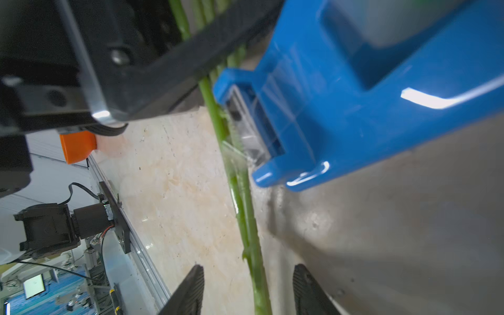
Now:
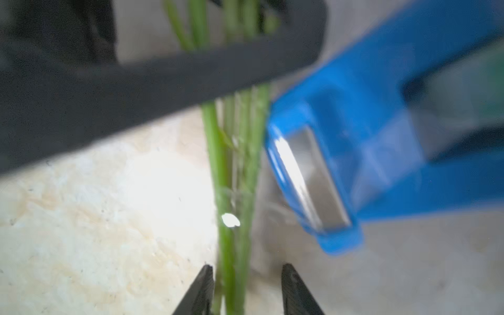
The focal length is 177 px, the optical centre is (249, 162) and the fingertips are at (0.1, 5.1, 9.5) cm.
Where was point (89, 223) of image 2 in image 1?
[192, 193]
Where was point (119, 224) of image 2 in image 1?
[206, 193]
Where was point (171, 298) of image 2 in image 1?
[239, 256]
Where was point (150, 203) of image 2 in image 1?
[220, 173]
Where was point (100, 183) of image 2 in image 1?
[195, 164]
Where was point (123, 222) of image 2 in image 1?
[208, 190]
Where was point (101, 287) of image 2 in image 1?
[201, 242]
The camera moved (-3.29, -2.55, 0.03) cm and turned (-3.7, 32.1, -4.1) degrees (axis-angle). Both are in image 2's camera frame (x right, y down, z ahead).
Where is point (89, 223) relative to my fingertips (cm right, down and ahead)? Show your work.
In image 1: (192, 193)
Lens distortion: small
Without the rotation = (192, 193) rotated by (3.7, -32.1, 4.1) degrees = (37, 182)
Shift in x = 37 − 89 = -52 px
Pixels from centre = 37 − 249 = -212 px
Depth = (focal length × move right − pixels from centre × move ahead) / shift = (177 × (-3.29) − (-212) × 0.03) / (-52) = (-582.33 − (-6.36)) / (-52) = -575.97 / (-52) = 11.1 cm
Right of the camera ≈ -10.1 cm
Down from the camera ≈ 3.6 cm
Offset = (right, down, depth) − fingertips = (-10.1, 3.6, 11.1) − (0.1, 5.1, 9.5) = (-10.2, -1.5, 1.6) cm
Between the fingers? no
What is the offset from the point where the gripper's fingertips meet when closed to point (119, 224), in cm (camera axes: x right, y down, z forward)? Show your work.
In image 1: (206, 193)
Lens distortion: small
Without the rotation = (206, 193) rotated by (3.7, -32.1, 4.1) degrees = (66, 182)
Shift in x = 66 − 119 = -53 px
Pixels from centre = 66 − 249 = -183 px
Depth = (focal length × move right − pixels from centre × move ahead) / shift = (177 × (-3.29) − (-183) × 0.03) / (-53) = (-582.33 − (-5.49)) / (-53) = -576.84 / (-53) = 10.9 cm
Right of the camera ≈ -8.0 cm
Down from the camera ≈ 3.6 cm
Offset = (right, down, depth) − fingertips = (-8.0, 3.6, 10.9) − (0.1, 5.1, 9.5) = (-8.1, -1.5, 1.4) cm
Between the fingers? no
